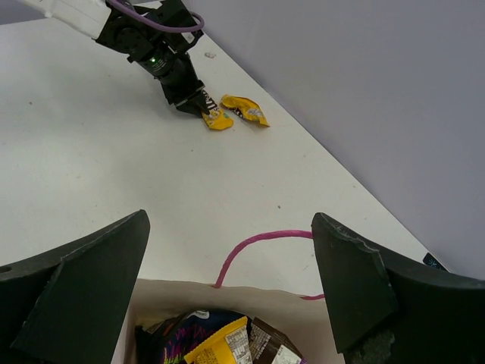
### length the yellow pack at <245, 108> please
4.6 inches

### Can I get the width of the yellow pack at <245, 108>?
1.9 inches

